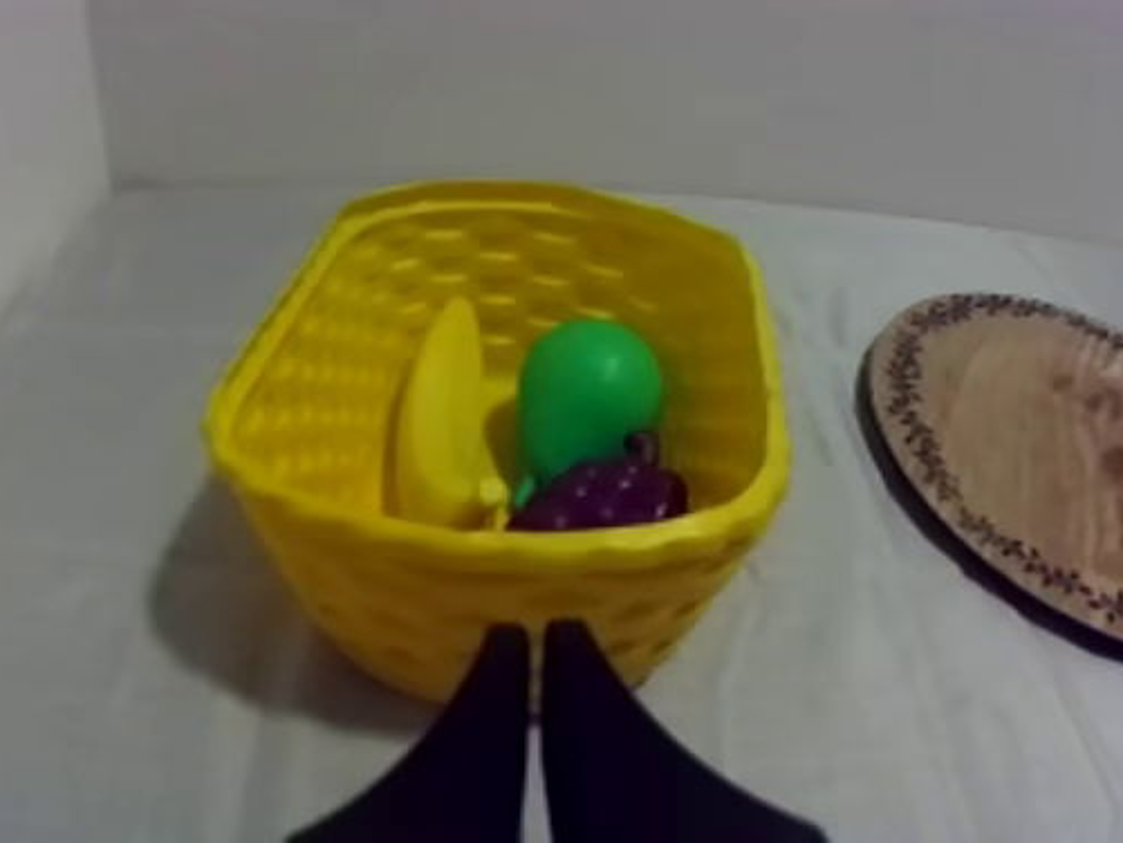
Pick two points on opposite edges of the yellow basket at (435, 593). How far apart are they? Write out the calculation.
Real size ≈ 17.8 cm
Opposite edges: (211, 458), (785, 412)
Apparent size = √((785 − 211)² + (458 − 412)²) = 576 px
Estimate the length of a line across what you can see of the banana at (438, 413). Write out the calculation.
Real size ≈ 4.0 cm
Opposite edges: (397, 413), (487, 413)
Apparent size = 487 − 397 = 90 px
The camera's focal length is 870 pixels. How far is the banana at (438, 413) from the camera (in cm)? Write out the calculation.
Distance from the camera = focal length × real size / apparent size = 870 × 4.0 / 90 = 38.7 cm
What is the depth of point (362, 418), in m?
0.374
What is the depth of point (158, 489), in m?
0.393
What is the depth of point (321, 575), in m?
0.248
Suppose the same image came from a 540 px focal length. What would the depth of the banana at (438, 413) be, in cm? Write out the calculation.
Distance from the camera = focal length × real size / apparent size = 540 × 4.0 / 90 = 24.0 cm
